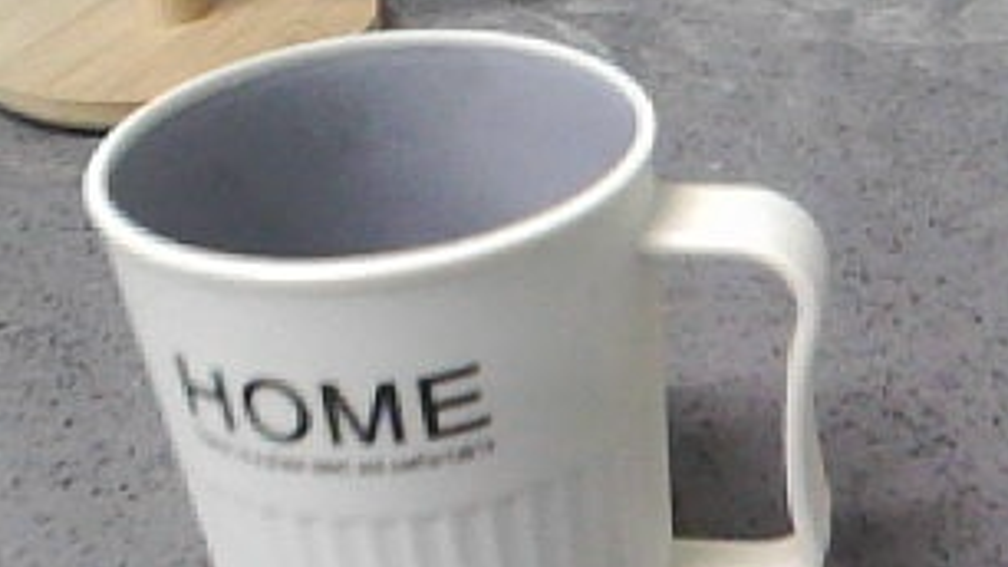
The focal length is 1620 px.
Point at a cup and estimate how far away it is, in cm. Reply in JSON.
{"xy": [429, 301], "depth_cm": 21.5}
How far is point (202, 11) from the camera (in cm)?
51.4
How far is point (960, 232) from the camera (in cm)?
41.3
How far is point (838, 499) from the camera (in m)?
0.326
